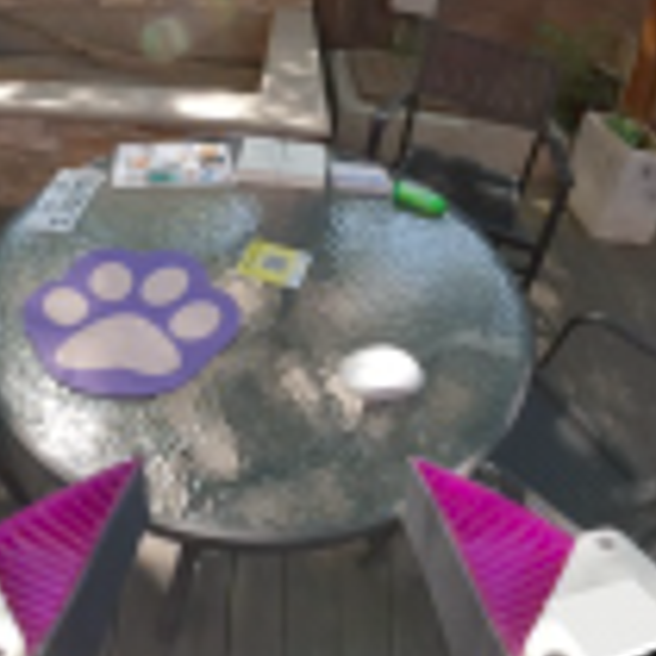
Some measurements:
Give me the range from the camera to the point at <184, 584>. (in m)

Around 0.958 meters.

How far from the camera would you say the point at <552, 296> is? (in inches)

Around 81.3 inches.

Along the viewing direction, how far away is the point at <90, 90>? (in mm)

Around 1716 millimeters.

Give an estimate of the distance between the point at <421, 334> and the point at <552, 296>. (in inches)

Around 61.4 inches.

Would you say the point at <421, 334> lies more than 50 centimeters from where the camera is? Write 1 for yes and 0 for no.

1

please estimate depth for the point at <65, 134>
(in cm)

Around 167.6 centimeters.

